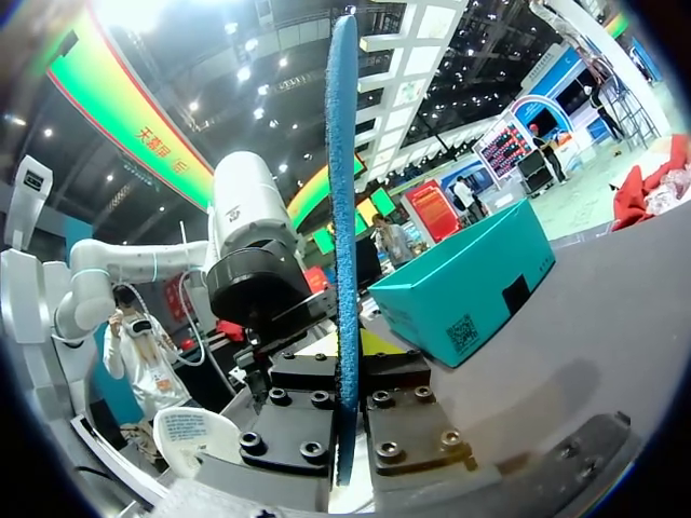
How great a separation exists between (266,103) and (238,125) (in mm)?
1003

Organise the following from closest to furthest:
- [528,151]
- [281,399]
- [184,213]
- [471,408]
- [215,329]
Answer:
[281,399], [471,408], [215,329], [528,151], [184,213]

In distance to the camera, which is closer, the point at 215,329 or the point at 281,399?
the point at 281,399

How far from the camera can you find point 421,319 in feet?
0.990

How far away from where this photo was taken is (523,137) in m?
4.437

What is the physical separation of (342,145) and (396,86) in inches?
303.01

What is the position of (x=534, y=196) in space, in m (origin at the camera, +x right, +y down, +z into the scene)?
(4.816, -1.343, 4.345)

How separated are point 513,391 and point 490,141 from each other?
25.027ft

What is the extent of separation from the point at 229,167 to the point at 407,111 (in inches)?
328.25

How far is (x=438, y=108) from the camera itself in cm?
730.7

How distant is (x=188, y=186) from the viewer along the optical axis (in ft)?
16.463

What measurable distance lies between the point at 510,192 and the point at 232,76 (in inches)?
315.48

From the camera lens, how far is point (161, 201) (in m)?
4.941

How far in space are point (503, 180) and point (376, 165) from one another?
4943 millimetres

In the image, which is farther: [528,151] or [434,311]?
[528,151]

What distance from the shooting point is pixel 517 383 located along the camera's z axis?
6.21 inches

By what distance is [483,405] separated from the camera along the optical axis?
0.166m

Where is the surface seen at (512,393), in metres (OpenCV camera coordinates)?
(0.165, 0.146, 0.151)

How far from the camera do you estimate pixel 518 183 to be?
15.943ft

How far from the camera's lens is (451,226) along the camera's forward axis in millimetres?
7260

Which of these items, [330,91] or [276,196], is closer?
[330,91]

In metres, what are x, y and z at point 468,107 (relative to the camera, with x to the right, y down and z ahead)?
(5.054, -5.978, 7.342)

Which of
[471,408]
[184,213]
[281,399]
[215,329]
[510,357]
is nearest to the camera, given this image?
[281,399]
